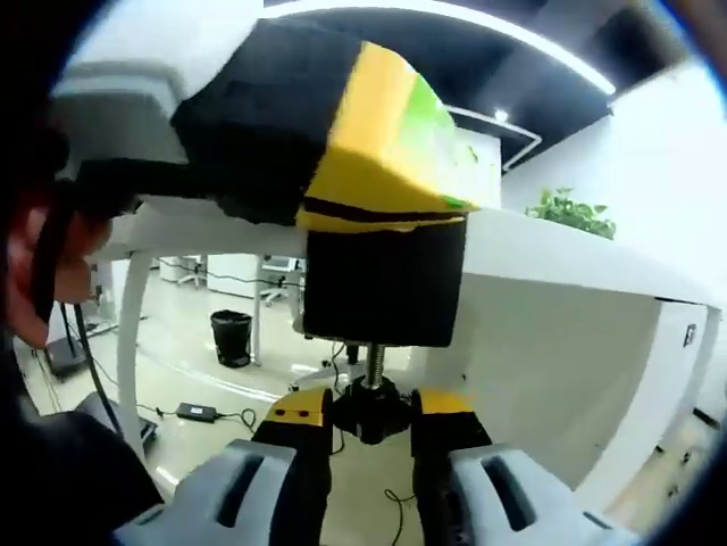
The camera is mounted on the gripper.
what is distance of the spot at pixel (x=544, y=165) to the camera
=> Roughly 8.4 ft.
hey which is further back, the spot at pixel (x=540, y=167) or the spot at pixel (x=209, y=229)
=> the spot at pixel (x=540, y=167)
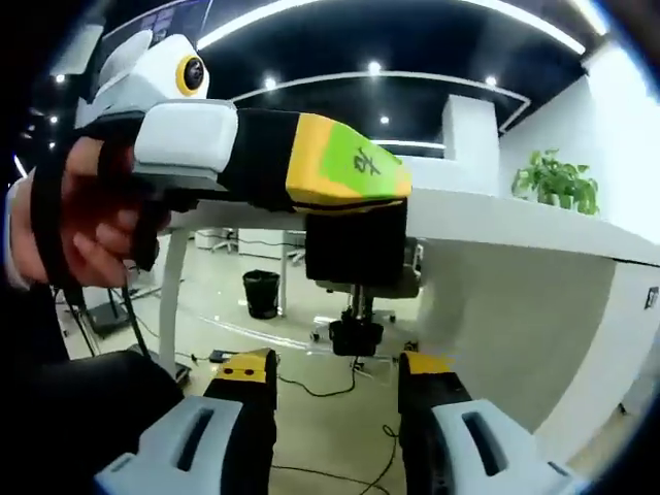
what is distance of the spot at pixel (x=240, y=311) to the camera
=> Roughly 4.7 ft.
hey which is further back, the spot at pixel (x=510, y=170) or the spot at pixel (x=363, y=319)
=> the spot at pixel (x=510, y=170)
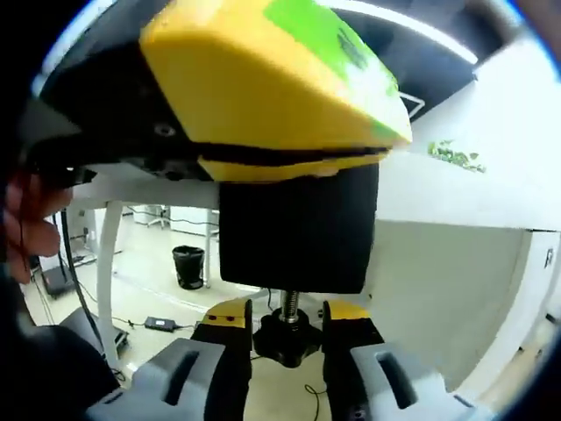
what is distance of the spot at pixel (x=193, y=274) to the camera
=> Roughly 3.9 ft.
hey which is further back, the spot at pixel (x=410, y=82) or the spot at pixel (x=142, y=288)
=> the spot at pixel (x=410, y=82)
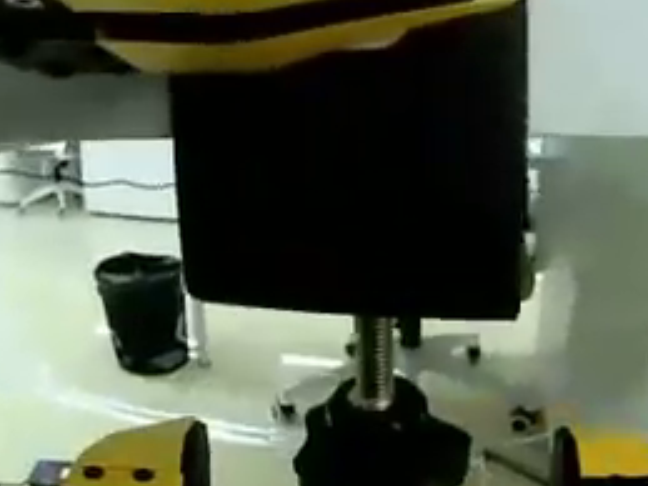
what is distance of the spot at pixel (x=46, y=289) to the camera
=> Roughly 6.5 ft.
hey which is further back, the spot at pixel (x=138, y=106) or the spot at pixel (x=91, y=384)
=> the spot at pixel (x=91, y=384)
